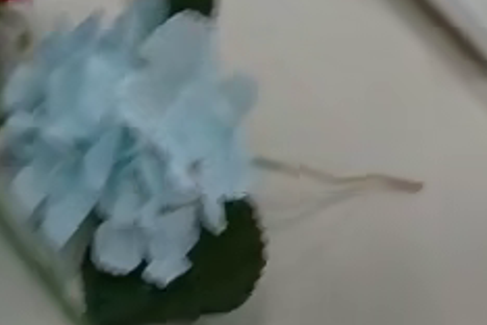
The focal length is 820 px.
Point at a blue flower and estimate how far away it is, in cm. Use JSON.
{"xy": [146, 132], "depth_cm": 33.6}
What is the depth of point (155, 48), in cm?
34.5
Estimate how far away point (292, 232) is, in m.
0.492
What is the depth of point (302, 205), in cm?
51.1
